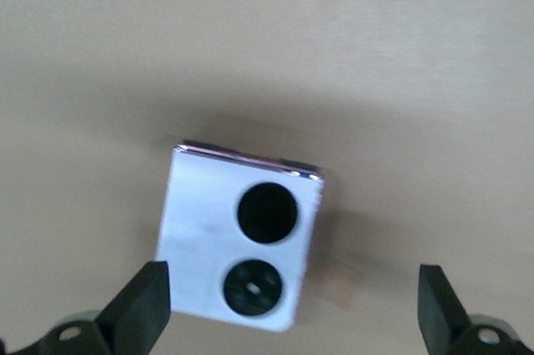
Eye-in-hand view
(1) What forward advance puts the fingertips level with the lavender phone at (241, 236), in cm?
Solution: 2.9 cm
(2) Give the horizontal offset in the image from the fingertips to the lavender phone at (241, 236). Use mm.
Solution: 27 mm to the left
